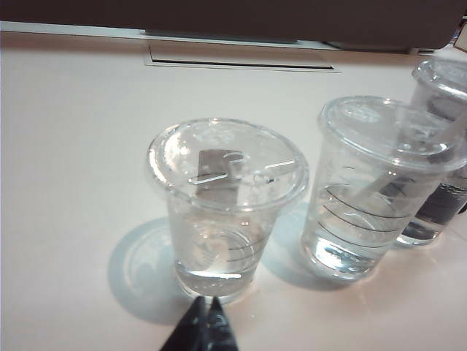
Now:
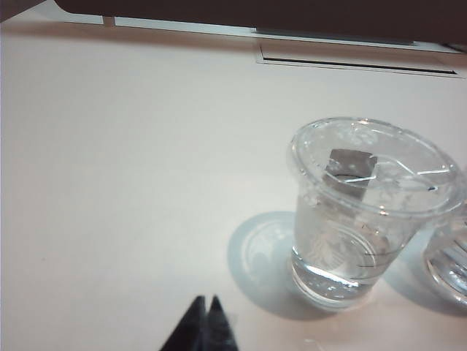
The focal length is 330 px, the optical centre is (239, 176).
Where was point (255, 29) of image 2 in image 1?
[144, 31]
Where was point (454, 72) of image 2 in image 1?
[332, 67]
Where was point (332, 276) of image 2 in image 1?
[208, 274]
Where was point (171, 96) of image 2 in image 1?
[46, 107]
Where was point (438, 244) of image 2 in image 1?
[309, 227]
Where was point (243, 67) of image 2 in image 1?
[130, 71]
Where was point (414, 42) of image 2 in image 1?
[298, 41]
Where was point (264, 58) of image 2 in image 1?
[153, 60]
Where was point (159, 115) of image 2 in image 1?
[30, 128]
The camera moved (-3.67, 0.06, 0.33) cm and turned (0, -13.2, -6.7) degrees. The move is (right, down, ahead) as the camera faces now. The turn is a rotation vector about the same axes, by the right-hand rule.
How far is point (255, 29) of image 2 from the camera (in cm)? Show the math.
Same point in image 1: (144, 31)
Lens distortion: small
With the camera's turn undone = (144, 31) rotated by (0, 13.2, 6.7) degrees = (239, 30)
Shift in x = 239 - 255 = -16 px
Pixels from centre = 239 - 239 = 0 px
Depth = (focal length · move right - pixels from centre · move ahead) / shift = (330 · (-3.67) - 0 · 0.33) / (-16) = (-1211.1 - 0) / (-16) = -1211.1 / (-16) = 75.7 cm
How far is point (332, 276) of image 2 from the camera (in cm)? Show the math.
Same point in image 1: (208, 274)
Lens distortion: small
With the camera's turn undone = (208, 274) rotated by (0, 13.2, 6.7) degrees = (273, 274)
Shift in x = 273 - 332 = -59 px
Pixels from centre = 273 - 239 = 34 px
Depth = (focal length · move right - pixels from centre · move ahead) / shift = (330 · (-3.67) - 34 · 0.33) / (-59) = (-1211.1 - 11.22) / (-59) = -1222.32 / (-59) = 20.7 cm
